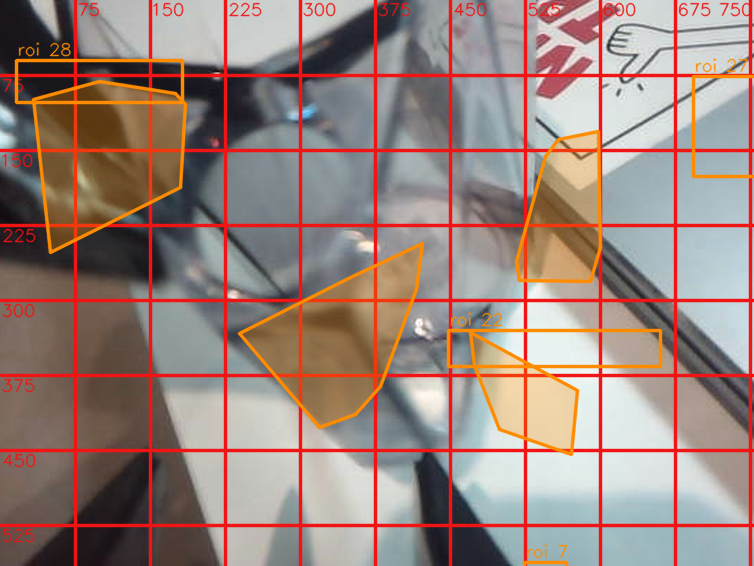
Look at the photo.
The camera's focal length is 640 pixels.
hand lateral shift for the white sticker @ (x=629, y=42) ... right by 0.082 m
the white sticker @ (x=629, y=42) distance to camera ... 0.177 m
